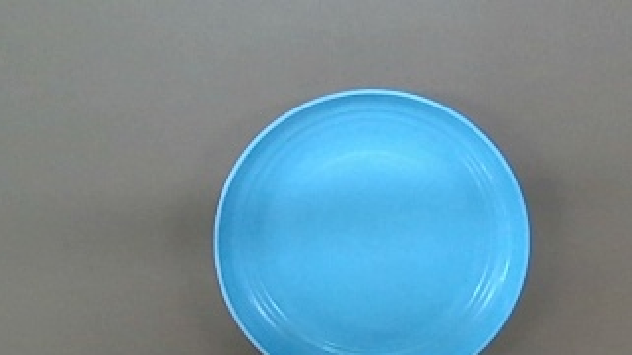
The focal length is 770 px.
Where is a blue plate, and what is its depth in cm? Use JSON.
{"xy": [375, 231], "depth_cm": 49.2}
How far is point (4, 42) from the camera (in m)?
0.453
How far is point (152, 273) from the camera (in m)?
0.496
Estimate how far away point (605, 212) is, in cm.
50.4
